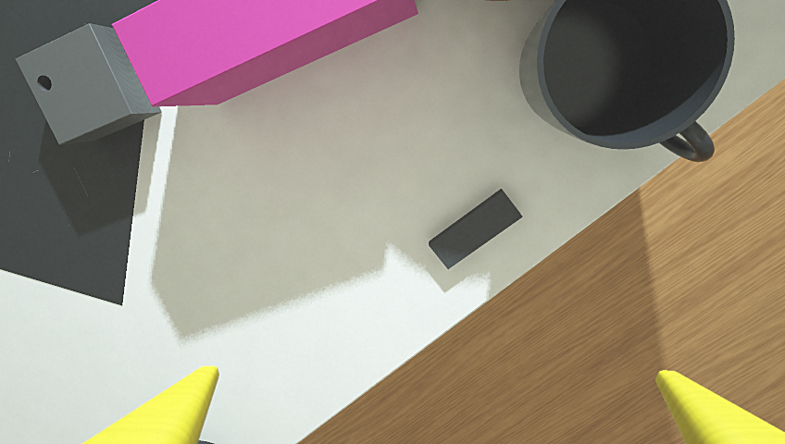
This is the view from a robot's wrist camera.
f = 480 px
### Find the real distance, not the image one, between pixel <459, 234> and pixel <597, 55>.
roughly 15.5 cm

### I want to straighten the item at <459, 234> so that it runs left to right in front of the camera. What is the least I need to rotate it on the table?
roughly 39°

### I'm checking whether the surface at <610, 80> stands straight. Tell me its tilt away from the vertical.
roughly 90°

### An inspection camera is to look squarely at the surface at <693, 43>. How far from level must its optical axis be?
roughly 2°

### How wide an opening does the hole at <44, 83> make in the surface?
roughly 1.1 cm

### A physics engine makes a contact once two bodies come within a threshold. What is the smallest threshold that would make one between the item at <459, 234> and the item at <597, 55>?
roughly 5.6 cm

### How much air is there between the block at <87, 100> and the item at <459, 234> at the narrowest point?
roughly 23.1 cm

